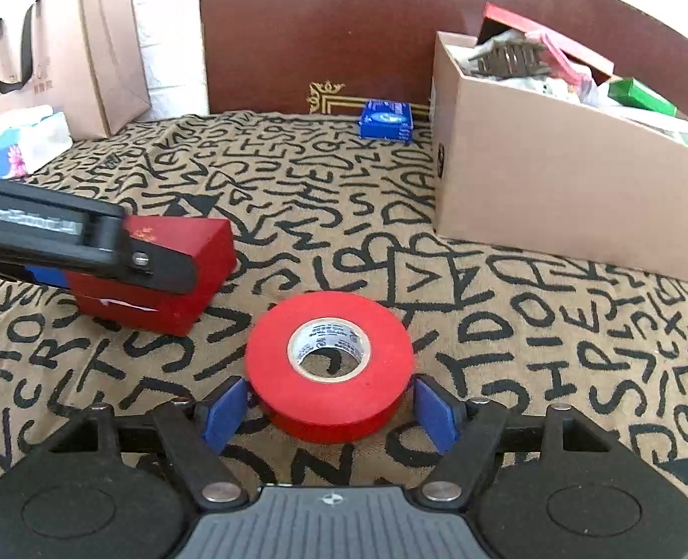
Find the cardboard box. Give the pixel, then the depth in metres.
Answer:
[547,189], 0.212 metres

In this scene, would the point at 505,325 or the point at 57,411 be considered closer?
the point at 57,411

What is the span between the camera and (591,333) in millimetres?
188

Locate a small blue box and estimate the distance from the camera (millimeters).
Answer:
(386, 119), 378 millimeters

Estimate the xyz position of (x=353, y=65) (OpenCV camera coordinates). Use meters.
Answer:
(0.013, -0.272, 0.422)

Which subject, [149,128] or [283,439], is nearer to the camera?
[283,439]

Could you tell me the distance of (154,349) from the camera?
17.2cm

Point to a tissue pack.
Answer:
[21,143]

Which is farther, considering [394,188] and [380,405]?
[394,188]

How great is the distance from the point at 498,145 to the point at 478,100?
0.101 feet

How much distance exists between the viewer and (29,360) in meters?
0.156

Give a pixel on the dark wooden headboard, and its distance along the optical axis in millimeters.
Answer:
(321,33), 399 millimeters

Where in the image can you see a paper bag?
(71, 54)

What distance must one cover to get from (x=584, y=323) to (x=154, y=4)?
0.634 m

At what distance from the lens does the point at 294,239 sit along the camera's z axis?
0.242 meters

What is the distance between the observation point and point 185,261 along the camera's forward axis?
0.481ft

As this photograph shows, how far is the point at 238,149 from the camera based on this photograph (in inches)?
13.89

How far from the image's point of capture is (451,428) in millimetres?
95

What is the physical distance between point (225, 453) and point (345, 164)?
0.875 feet

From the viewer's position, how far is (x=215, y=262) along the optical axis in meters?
0.192

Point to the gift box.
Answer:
(201,263)

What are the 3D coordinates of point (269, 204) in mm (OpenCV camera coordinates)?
(-56, -57, 275)

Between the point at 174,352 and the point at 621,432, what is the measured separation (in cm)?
23.1
